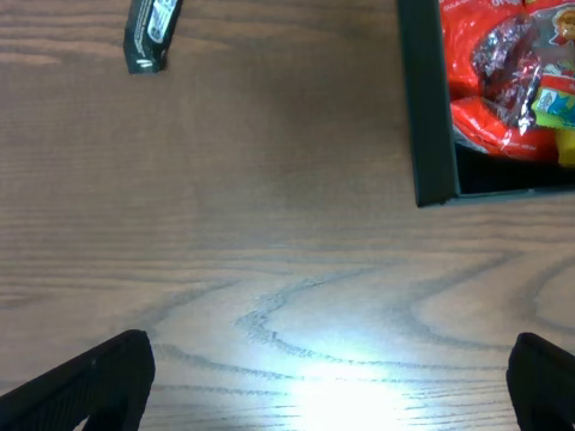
- What horizontal-and-vertical displacement aligns the gripper with the Oreo packet at pixel (147, 58), in millimeters? A rough figure will do.
- 132 millimeters to the left, then 52 millimeters up
- Teleop check — nudging the hand 100 millimeters forward, would it still be short of the Oreo packet at pixel (147, 58)? (Y/N)
- Y
